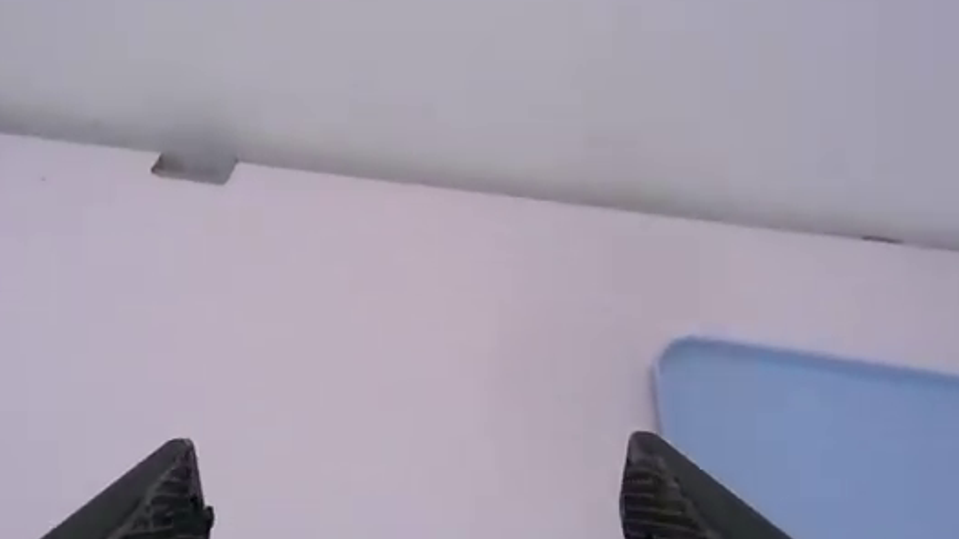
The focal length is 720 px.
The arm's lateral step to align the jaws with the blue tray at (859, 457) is 264 mm to the right.
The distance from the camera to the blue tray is 420 mm.
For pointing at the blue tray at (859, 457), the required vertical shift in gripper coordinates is down.
